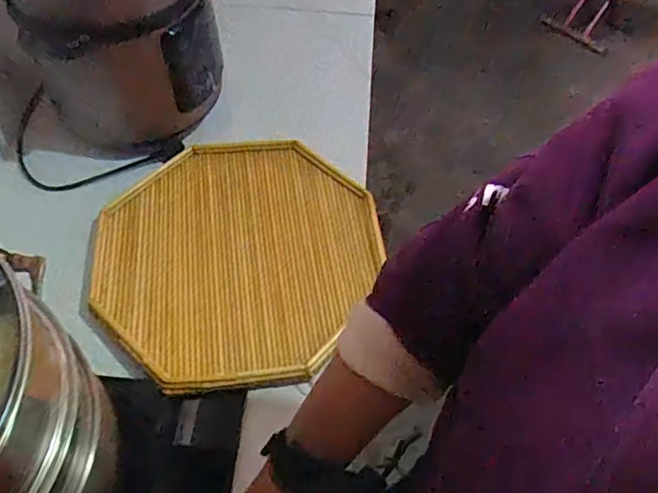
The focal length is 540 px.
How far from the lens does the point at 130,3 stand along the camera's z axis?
2.314 feet

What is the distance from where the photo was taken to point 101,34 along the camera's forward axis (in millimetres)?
735

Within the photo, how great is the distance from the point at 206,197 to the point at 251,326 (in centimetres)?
22.6

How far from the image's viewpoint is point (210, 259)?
2.569ft

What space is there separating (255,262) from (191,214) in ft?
0.413

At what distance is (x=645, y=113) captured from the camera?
0.240 m

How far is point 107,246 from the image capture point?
29.71 inches

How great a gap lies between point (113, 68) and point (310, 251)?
0.387 meters

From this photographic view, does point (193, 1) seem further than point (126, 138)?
No

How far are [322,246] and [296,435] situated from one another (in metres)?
0.386

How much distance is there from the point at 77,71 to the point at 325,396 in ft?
2.054

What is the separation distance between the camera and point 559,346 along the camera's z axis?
10.55 inches

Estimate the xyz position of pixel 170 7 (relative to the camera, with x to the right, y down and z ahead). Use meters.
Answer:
(-0.208, -0.313, 0.710)

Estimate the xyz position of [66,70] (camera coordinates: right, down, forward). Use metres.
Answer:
(-0.380, -0.254, 0.781)

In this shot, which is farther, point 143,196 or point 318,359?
point 143,196

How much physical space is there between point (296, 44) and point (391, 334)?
3.157 feet

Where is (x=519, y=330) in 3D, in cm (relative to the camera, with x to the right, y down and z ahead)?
(10.0, 4.4, 28.6)

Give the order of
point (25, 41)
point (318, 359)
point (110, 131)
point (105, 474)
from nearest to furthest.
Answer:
point (105, 474) → point (318, 359) → point (25, 41) → point (110, 131)

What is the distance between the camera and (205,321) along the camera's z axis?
720 mm

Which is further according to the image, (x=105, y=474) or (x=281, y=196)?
(x=281, y=196)

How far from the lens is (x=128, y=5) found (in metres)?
0.707

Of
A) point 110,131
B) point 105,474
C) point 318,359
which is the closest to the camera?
point 105,474

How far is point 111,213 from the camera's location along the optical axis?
78.4 centimetres
